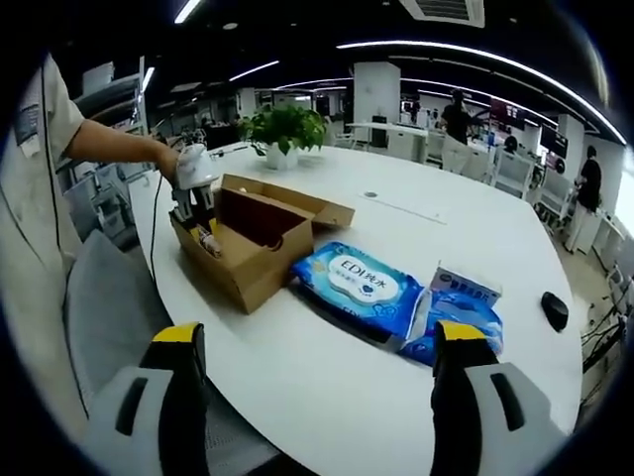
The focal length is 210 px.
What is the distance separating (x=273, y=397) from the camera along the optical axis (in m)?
0.18

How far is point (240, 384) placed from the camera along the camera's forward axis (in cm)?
19.2

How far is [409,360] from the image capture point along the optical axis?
0.21 meters

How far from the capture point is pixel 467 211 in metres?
0.53

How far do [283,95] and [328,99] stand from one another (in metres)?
1.33

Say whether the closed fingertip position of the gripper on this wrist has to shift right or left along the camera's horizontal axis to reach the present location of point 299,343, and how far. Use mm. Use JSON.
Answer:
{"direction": "left", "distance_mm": 35}

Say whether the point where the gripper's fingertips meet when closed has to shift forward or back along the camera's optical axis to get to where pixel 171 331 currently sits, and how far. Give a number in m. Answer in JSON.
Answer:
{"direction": "back", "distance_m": 0.047}

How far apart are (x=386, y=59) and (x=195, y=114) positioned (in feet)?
18.46

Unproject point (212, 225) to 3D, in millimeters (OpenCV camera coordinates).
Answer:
(-225, -18, 405)

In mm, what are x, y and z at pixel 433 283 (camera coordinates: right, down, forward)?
(177, 76, 281)

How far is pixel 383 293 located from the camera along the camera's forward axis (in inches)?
10.54

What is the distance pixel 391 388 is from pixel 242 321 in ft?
0.73

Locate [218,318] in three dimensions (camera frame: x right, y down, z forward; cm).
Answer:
(-15.1, 12.9, 27.3)

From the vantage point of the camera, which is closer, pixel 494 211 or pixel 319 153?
pixel 494 211

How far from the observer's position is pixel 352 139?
3.09m

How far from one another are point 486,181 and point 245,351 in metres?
2.96

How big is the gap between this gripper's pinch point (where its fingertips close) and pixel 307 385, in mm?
140

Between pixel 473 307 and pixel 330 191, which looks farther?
pixel 330 191

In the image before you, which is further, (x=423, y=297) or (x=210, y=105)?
(x=210, y=105)

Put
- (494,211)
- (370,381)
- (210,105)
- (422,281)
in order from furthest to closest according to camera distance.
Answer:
(210,105), (494,211), (422,281), (370,381)

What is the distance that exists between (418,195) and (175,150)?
2.224 feet

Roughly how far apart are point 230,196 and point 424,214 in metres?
0.50

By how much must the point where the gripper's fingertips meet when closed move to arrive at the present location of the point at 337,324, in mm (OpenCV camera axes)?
(15, 70, 141)

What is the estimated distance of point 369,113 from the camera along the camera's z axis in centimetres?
502.2

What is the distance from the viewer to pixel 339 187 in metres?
0.67

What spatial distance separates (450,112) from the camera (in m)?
1.91

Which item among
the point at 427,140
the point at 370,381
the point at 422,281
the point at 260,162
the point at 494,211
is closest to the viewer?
the point at 370,381
